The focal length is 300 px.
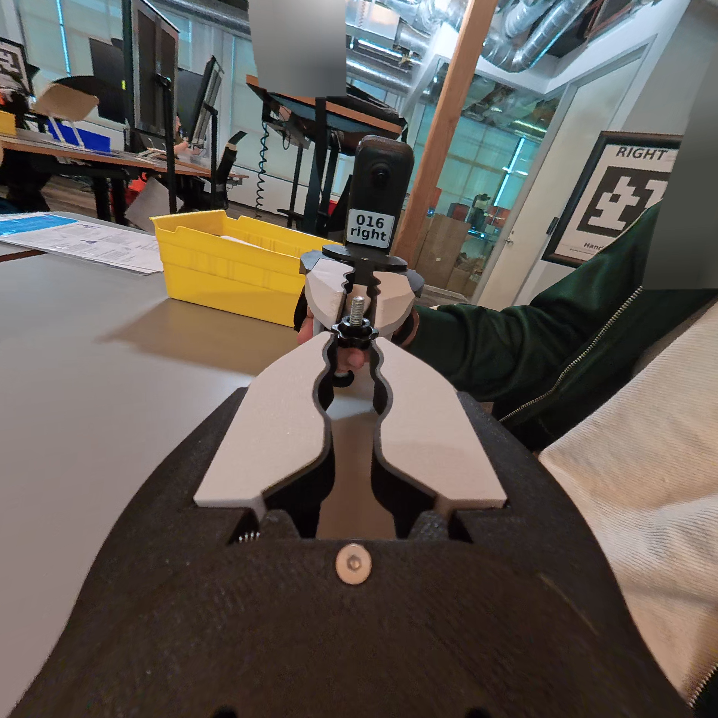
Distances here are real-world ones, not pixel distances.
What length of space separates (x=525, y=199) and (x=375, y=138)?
411.9 cm

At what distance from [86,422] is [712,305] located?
1.596 ft

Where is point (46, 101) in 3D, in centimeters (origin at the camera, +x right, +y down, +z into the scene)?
(-180.8, -148.8, 174.1)

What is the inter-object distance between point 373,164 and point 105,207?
3372 mm

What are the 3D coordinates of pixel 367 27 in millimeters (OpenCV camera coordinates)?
(103, -4270, 3875)

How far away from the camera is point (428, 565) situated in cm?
5.0

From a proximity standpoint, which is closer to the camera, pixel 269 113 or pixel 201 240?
pixel 201 240

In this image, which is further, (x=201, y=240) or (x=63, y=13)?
(x=63, y=13)

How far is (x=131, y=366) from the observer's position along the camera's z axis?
28.0 centimetres

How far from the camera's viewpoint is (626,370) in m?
0.291

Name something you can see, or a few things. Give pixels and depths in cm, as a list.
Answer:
- yellow bin [233,256]: 37.9 cm
- grey table [97,388]: 24.6 cm

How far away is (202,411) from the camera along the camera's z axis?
0.838ft

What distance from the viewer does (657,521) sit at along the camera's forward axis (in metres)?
0.209

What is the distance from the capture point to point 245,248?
0.372 m

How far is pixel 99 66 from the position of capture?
443.3cm

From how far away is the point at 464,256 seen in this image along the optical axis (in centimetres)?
456.0

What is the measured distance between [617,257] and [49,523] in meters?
0.499

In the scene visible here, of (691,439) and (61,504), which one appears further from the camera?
(691,439)
